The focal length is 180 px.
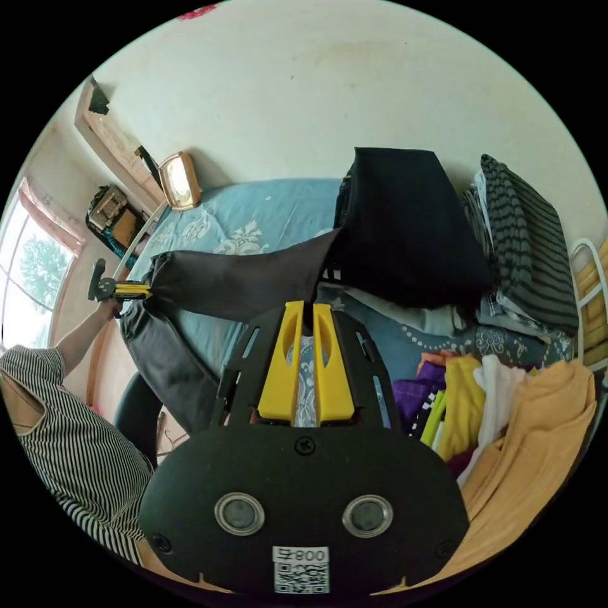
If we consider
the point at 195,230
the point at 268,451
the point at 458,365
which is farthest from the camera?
the point at 195,230

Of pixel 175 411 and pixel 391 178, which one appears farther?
pixel 175 411

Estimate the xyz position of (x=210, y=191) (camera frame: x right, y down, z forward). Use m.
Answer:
(-0.526, -0.644, 0.761)

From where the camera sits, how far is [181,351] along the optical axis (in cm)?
42.2

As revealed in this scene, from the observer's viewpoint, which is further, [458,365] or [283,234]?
[283,234]

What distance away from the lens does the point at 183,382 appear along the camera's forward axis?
0.39 m

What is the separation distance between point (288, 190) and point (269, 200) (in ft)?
0.25

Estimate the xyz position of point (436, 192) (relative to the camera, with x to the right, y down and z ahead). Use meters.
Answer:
(0.248, -0.222, 0.240)

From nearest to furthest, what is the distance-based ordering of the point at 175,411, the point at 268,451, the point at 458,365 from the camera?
the point at 268,451 < the point at 458,365 < the point at 175,411

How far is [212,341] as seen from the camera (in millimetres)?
414

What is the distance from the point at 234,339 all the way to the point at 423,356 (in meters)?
0.40

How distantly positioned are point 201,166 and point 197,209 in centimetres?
23.8

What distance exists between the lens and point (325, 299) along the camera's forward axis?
0.37m

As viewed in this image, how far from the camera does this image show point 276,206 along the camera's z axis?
1.750 ft

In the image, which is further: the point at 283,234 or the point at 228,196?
the point at 228,196

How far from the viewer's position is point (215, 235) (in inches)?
22.65

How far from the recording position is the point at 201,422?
1.086ft

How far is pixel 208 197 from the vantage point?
73.7cm

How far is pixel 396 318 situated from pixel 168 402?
61.6 centimetres

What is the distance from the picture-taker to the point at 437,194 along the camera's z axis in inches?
9.41

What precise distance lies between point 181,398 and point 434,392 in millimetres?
560

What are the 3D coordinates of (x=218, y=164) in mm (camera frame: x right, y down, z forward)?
(-421, -689, 612)

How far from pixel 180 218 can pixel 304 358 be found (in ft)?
3.32
